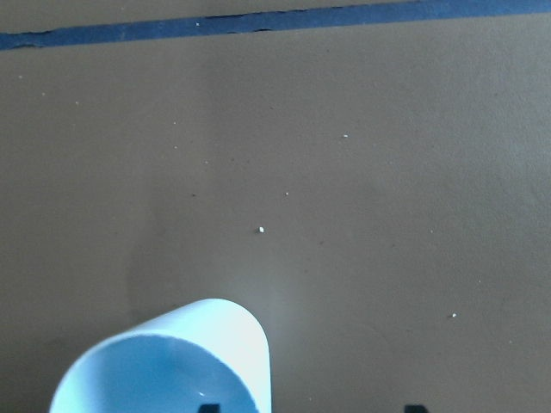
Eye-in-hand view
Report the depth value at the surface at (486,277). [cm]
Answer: 20.3 centimeters.
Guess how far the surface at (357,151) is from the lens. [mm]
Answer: 207 millimeters.
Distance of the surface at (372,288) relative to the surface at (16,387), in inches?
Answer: 8.2 inches.
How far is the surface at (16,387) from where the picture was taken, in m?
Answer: 0.227 meters.
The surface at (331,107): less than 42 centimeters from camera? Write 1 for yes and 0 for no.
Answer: 1
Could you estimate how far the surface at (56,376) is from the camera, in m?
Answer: 0.225 meters.
